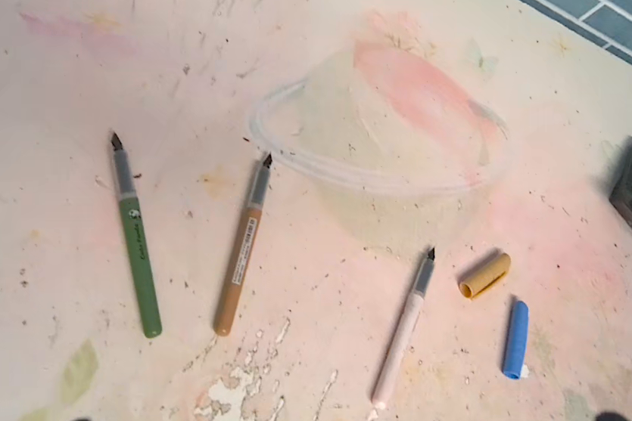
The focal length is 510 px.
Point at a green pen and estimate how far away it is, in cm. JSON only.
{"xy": [130, 213], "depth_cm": 31.8}
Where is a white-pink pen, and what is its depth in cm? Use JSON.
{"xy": [383, 393], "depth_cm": 35.3}
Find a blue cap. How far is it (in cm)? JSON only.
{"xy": [514, 358], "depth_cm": 40.8}
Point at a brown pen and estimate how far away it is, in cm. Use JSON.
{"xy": [251, 213], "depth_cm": 35.4}
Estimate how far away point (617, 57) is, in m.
0.68
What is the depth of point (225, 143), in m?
0.38
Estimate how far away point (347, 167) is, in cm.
41.5
